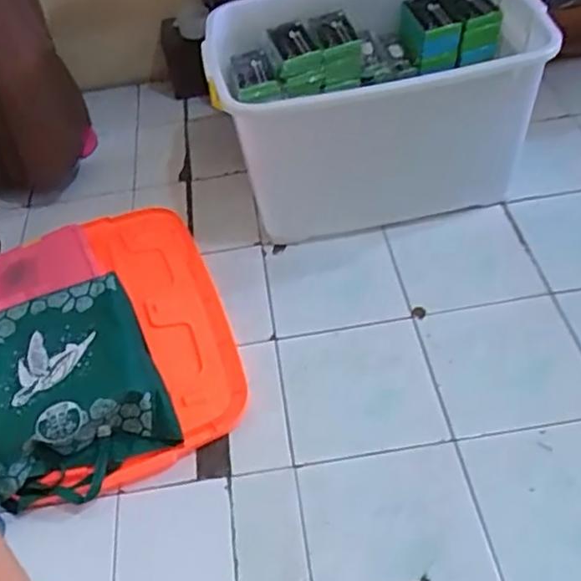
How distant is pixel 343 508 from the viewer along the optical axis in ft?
3.773

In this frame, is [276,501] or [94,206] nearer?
[276,501]

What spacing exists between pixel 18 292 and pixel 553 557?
1.165m

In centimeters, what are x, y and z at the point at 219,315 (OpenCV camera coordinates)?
(-15.5, 5.4, 143.5)

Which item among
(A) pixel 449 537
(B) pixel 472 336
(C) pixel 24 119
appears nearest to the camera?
(A) pixel 449 537

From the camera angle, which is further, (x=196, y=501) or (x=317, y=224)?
(x=317, y=224)

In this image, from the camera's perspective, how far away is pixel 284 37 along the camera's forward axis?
60.07 inches

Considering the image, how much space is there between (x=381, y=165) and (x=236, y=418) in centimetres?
61.7

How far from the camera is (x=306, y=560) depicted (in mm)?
1097

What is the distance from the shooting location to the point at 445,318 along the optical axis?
140.3 cm

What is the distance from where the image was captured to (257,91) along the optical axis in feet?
4.991

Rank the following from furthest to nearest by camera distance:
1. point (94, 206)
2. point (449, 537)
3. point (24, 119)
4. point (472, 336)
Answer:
point (94, 206) > point (24, 119) > point (472, 336) > point (449, 537)

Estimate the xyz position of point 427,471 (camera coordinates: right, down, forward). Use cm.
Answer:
(24.1, 31.8, 117.7)

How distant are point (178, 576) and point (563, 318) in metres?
0.904

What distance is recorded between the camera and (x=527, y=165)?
1.611 m

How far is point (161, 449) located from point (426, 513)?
48.3 cm

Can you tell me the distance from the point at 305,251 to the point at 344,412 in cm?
42.4

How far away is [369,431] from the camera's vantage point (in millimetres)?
1243

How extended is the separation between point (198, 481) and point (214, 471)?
3.3cm

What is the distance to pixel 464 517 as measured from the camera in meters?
1.109

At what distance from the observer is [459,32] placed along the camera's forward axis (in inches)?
61.16

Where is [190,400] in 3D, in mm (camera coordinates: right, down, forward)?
(-196, 215, 1286)
